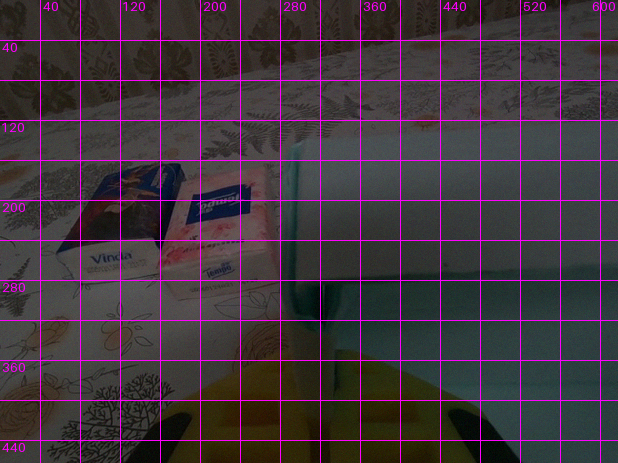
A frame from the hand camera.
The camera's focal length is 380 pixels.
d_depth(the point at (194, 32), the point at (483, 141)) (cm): 38.3
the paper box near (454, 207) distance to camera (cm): 5.4
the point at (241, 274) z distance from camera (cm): 17.6
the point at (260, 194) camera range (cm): 19.8
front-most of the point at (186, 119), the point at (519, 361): point at (519, 361)
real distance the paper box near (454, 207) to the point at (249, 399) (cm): 5.0
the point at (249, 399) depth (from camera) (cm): 7.0
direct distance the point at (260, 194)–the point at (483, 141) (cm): 14.5
